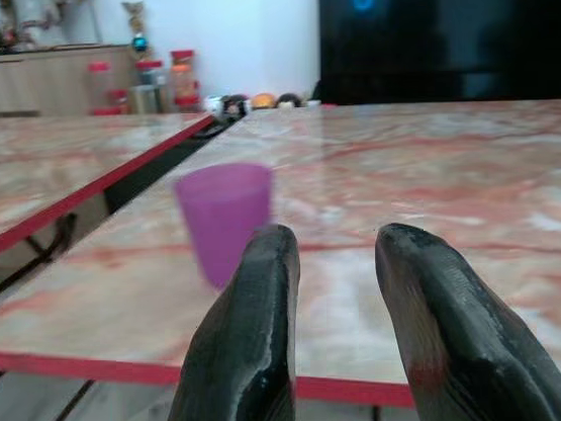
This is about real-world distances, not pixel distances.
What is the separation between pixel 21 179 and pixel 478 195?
64.2 cm

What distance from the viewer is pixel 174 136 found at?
849 millimetres

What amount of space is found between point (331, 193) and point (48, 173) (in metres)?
0.461

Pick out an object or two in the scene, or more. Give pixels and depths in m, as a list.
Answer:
- cup (223,221): 0.277 m

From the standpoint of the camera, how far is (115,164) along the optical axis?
675mm

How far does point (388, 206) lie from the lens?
0.430 metres

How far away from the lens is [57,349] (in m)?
0.272

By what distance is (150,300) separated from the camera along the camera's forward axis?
1.029 ft

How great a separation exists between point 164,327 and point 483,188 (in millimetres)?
371

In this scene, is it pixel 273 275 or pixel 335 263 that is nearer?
pixel 273 275

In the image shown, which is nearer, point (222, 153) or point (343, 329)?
point (343, 329)

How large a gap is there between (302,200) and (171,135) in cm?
48.3

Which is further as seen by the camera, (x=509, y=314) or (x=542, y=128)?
(x=542, y=128)

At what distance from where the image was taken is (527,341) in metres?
0.060

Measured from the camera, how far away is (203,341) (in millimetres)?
64

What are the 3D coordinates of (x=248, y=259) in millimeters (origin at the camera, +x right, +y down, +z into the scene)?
(-6, 9, 79)

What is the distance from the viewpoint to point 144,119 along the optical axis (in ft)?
3.323

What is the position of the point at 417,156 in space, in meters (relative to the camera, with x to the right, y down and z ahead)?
(0.200, -0.079, 0.587)
